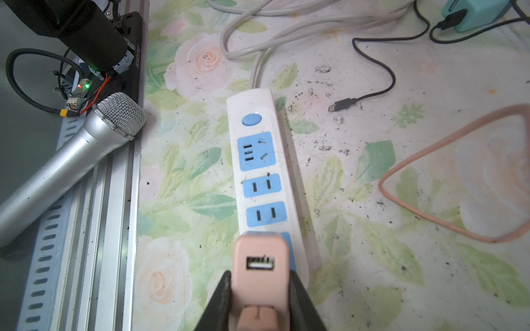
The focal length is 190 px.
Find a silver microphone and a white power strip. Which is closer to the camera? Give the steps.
Silver microphone: pixel (114, 122), depth ≈ 20.6 cm
White power strip: pixel (264, 190), depth ≈ 16.4 cm
Comparison: 16.4 < 20.6
Closer: white power strip
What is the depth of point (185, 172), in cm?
21.5
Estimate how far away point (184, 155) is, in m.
0.222
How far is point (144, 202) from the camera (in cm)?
21.1
